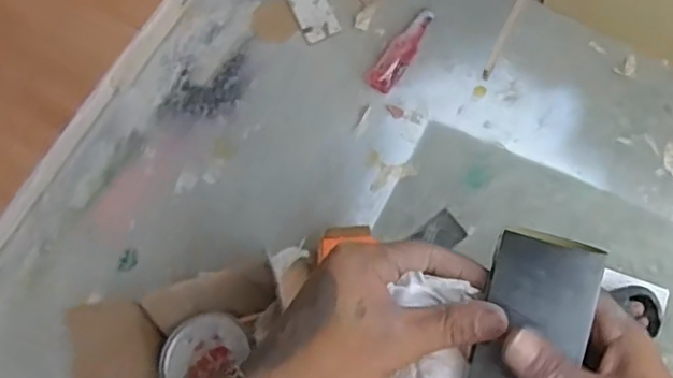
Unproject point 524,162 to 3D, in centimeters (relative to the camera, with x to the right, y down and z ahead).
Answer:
(37.1, -5.0, 128.4)

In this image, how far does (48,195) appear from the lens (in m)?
1.425

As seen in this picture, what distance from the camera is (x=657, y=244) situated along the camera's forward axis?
119.9 centimetres

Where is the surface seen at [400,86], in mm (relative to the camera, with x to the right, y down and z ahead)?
(133, -209, 1359)

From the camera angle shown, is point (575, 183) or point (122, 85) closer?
point (575, 183)

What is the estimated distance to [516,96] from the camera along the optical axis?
132.9cm

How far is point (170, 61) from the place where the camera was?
146.3 cm

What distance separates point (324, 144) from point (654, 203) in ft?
2.186

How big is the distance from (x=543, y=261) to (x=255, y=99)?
1134 mm

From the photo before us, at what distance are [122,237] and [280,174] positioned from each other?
325 mm

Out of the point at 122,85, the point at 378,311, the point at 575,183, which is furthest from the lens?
the point at 122,85

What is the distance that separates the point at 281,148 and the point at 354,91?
18.3 centimetres

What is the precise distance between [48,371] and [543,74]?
3.590 ft

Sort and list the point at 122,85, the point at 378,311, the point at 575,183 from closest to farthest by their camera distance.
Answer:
the point at 378,311, the point at 575,183, the point at 122,85

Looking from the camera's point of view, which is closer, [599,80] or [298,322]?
[298,322]

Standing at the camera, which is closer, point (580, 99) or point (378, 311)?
point (378, 311)

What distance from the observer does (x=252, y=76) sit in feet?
4.740

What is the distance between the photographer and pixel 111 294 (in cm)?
135.7

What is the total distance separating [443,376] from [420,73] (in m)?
1.047

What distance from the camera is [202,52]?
4.840 ft

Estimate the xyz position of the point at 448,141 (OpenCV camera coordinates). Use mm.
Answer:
(229, -96, 1341)

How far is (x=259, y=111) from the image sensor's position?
1421 millimetres

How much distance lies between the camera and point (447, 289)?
376 mm
